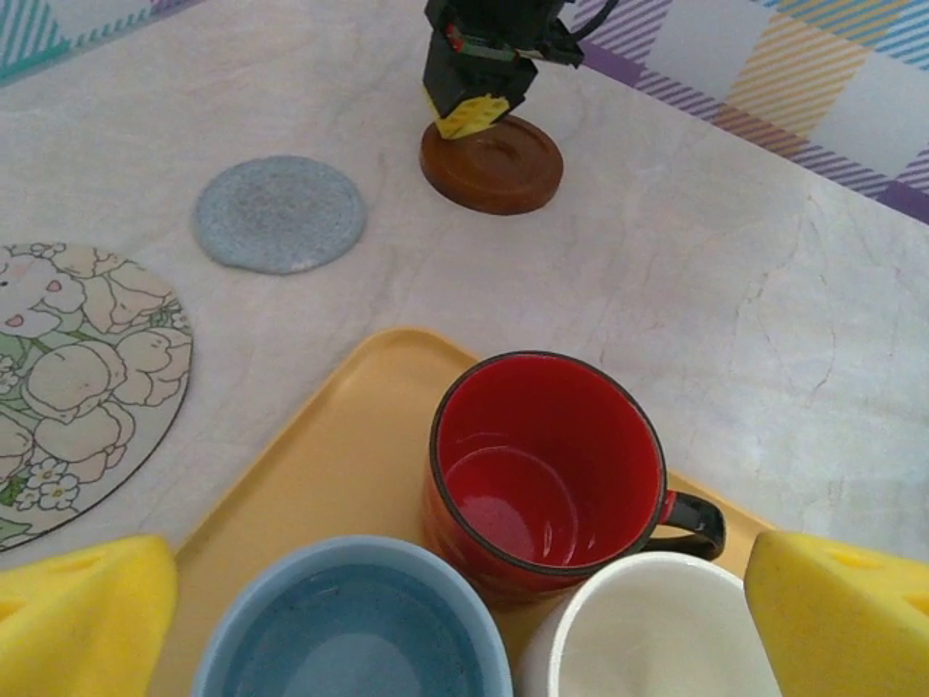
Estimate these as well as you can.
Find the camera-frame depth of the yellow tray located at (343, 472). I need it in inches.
Close to 11.0 inches.
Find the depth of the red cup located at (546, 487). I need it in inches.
Close to 11.1 inches.
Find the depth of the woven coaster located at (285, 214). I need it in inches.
Close to 14.6 inches.
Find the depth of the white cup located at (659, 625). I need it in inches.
Close to 8.2 inches.
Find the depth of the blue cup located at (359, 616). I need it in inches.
Close to 9.4 inches.
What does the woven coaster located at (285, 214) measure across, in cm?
My estimate is 10.7 centimeters.
